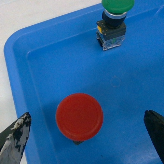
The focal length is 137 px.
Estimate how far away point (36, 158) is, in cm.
14.0
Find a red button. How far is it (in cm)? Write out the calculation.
Location: (79, 116)
Endpoints: (69, 95), (90, 138)
Span in pixels = √((90 - 69)² + (138 - 95)²) = 48 px
Actual span ≈ 3.8 cm
Depth = focal length · actual span / span in pixels = 137 · 3.8 / 48 = 10.8 cm
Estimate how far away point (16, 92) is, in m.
0.172
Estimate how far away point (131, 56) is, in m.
0.218
